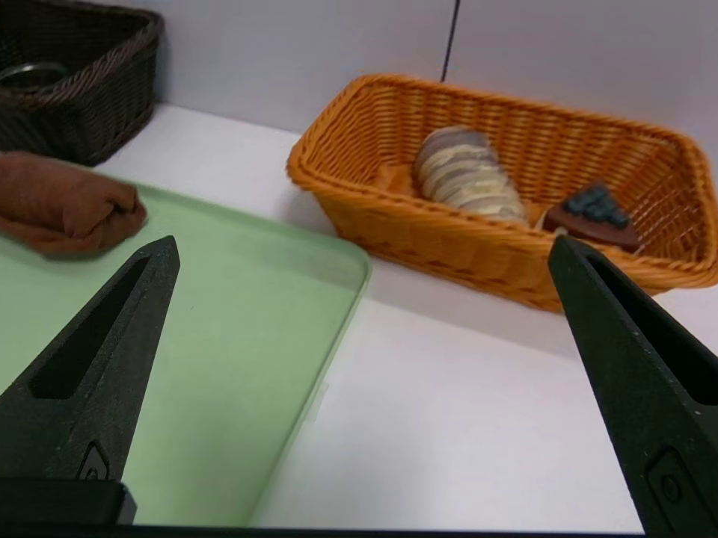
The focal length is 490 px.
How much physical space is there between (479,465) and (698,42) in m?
0.361

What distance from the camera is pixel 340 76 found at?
1.642ft

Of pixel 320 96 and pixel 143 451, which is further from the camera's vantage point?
pixel 320 96

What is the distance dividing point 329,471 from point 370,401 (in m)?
0.055

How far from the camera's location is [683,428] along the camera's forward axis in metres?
0.075

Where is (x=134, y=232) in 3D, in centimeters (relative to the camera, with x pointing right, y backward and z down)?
(-19.9, -41.5, -3.3)

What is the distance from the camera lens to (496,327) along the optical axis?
0.376 meters

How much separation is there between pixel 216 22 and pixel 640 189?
442mm

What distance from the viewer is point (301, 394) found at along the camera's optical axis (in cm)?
31.9

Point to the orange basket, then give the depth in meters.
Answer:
(511, 255), 0.341 meters

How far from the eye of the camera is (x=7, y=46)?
0.562 meters

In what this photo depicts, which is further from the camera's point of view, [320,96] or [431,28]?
[320,96]

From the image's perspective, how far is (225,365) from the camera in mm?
330

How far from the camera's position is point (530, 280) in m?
0.362

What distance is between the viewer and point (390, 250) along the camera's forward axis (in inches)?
15.75

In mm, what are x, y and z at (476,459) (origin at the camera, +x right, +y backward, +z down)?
(71, -300, 116)

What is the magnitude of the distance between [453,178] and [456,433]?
20.5 centimetres

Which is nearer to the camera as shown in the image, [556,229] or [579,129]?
[556,229]
